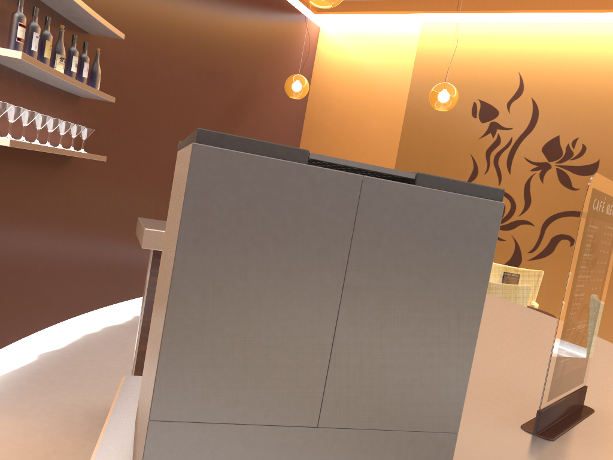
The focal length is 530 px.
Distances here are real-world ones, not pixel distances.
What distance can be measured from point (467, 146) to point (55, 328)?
5.08 metres

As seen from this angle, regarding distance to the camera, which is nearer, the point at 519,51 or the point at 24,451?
the point at 24,451

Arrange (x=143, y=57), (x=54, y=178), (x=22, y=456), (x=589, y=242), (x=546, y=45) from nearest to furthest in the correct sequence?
(x=589, y=242) < (x=22, y=456) < (x=54, y=178) < (x=143, y=57) < (x=546, y=45)

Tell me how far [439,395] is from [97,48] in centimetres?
382

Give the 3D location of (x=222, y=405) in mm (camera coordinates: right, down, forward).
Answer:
(-65, 136, 412)

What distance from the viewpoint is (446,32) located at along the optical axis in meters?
6.86

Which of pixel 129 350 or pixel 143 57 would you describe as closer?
pixel 129 350

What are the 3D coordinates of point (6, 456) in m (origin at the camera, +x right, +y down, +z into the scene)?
(-1.36, 1.02, 2.40)

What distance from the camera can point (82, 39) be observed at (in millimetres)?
3670

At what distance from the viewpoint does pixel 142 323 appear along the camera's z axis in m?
2.69

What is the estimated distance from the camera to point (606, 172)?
597 cm

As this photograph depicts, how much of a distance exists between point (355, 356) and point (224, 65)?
590 centimetres

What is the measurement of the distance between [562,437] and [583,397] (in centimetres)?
21

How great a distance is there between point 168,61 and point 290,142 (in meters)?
2.88

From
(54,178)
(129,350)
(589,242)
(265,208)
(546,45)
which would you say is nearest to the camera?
(265,208)

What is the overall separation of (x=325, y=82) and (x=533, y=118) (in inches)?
114

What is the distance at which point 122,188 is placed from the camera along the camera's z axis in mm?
4619

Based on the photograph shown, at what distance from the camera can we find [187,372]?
402 mm

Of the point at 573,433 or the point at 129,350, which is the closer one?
the point at 573,433

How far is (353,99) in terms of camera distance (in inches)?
294

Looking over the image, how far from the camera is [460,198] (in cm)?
45

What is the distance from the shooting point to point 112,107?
425 cm

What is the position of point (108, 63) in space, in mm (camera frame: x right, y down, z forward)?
(-1518, -1279, 4073)
